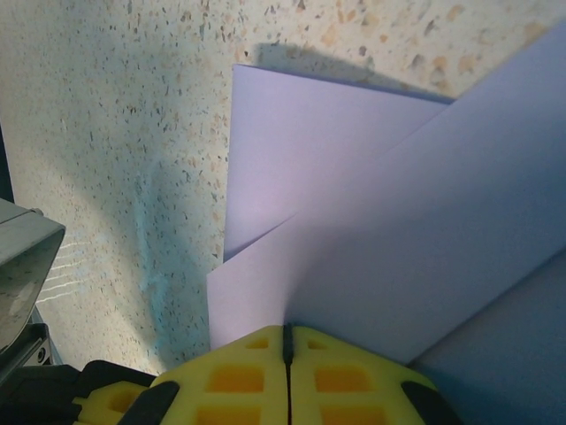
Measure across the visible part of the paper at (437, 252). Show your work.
True size ≈ 3.3 cm
Endpoints: (369, 158), (479, 309)
Size in the image = √((479 - 369)² + (309 - 158)²) = 187 px
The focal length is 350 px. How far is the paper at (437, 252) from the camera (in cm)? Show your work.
Distance from the camera = focal length · true size / size in the image = 350 · 3.3 / 187 = 6.2 cm
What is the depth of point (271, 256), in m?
0.094
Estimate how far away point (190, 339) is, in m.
0.146
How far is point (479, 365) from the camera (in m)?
0.060
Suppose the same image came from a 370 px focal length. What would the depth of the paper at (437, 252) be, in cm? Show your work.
Distance from the camera = focal length · true size / size in the image = 370 · 3.3 / 187 = 6.5 cm
